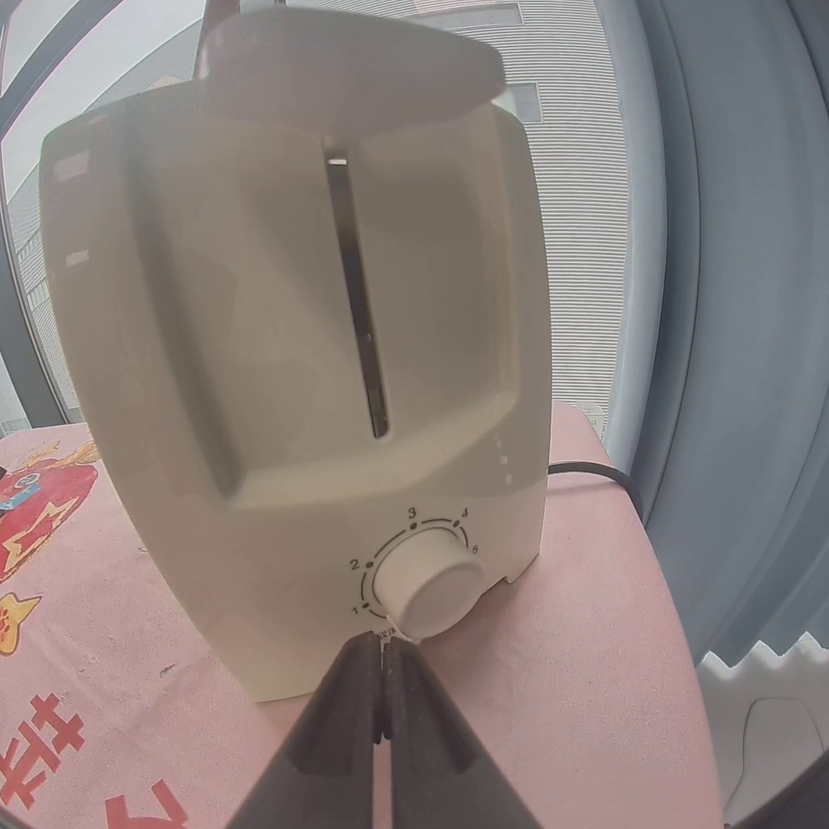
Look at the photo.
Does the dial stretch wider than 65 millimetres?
No.
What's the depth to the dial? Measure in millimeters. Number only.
81
